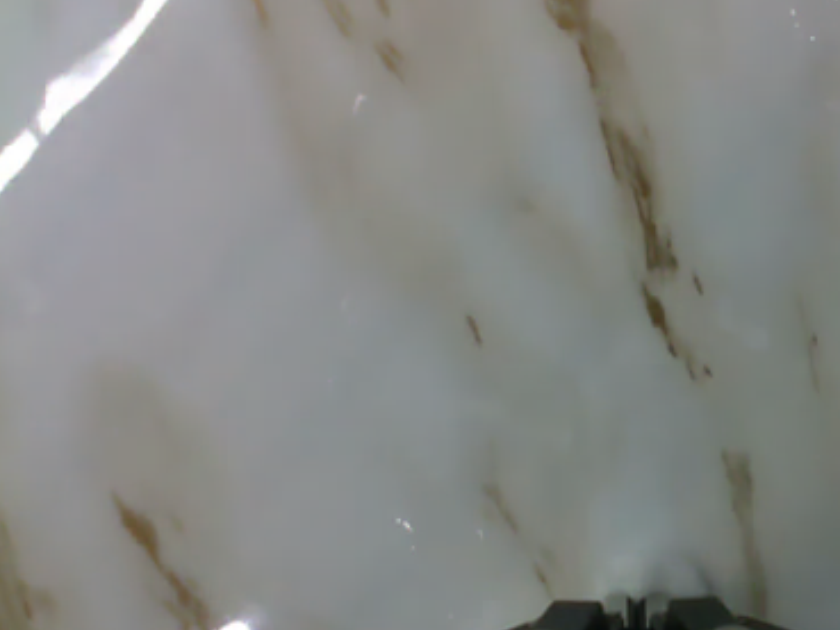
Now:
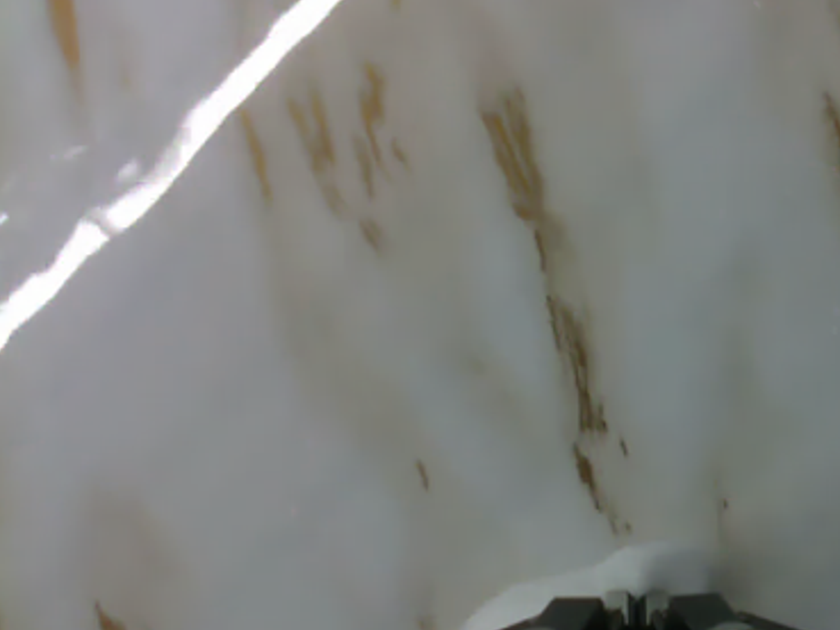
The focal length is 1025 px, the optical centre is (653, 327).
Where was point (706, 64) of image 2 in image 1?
out of view
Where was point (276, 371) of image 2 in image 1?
[296, 225]
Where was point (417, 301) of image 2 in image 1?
[451, 134]
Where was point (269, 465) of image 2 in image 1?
[298, 330]
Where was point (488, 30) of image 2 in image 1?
out of view
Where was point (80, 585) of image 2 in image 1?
[95, 478]
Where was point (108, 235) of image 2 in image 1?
[90, 83]
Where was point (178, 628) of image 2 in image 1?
[213, 517]
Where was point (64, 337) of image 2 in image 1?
[45, 201]
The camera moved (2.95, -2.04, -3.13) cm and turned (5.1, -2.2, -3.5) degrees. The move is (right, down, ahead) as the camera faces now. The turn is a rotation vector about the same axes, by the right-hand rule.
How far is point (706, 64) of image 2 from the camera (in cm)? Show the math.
Same point in image 1: out of view, so can't triangulate
Estimated depth ≈ 29.3 cm
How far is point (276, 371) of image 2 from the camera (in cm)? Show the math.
Same point in image 1: (296, 225)
Lens distortion: small
Without the rotation = (296, 225) rotated by (-5.1, 2.2, 3.5) degrees = (345, 297)
Parallax in y = 297 - 371 = -74 px
Pixels from centre = 297 - 327 = -30 px
Depth = (focal length * move down - pixels from centre * move ahead) / parallax = (1025 * (-2.04) - (-30) * (-3.13)) / (-74) = (-2091 - 93.9) / (-74) = -2184.9 / (-74) = 29.5 cm
